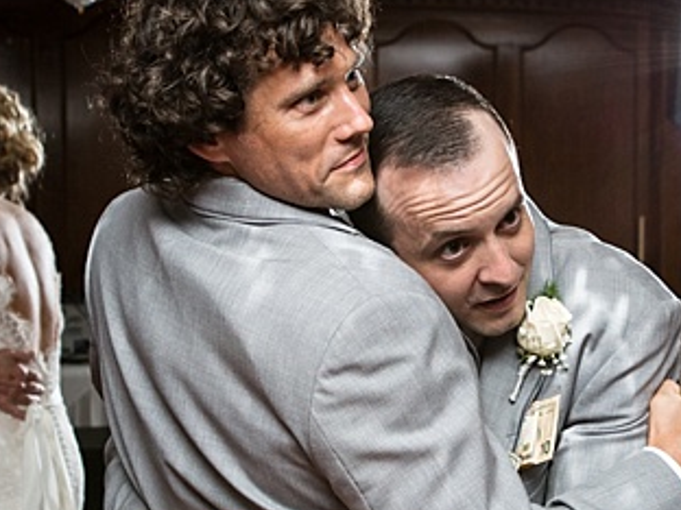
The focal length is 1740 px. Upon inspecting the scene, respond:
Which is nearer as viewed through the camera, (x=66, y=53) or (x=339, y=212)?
(x=339, y=212)

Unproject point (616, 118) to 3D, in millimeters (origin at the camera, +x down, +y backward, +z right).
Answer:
(-798, -10104, 1607)

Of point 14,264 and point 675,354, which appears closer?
point 675,354

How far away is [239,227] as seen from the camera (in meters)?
1.54

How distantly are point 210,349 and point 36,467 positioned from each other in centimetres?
177

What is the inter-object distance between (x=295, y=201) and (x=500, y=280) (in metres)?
0.19

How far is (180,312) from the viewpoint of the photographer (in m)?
1.54

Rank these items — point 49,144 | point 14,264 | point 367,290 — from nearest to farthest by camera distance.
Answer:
1. point 367,290
2. point 14,264
3. point 49,144

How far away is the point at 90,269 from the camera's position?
1.72 metres

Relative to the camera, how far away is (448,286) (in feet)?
5.14

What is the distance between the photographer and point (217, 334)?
58.5 inches

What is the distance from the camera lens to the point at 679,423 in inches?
61.1

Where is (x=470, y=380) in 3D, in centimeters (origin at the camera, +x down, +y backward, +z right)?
(10, -142, 11)

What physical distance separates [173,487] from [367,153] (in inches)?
14.2

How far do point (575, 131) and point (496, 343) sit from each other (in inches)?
339

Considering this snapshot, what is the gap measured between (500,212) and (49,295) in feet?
6.12

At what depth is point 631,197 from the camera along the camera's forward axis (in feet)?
33.1

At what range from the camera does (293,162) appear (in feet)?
4.98

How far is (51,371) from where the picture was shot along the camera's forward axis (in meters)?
3.35

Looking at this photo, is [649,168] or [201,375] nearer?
[201,375]

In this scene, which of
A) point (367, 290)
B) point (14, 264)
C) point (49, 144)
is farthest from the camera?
point (49, 144)

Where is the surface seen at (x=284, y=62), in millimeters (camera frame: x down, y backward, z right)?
(-165, -1518, -47)

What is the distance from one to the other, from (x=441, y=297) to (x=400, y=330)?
0.20 metres
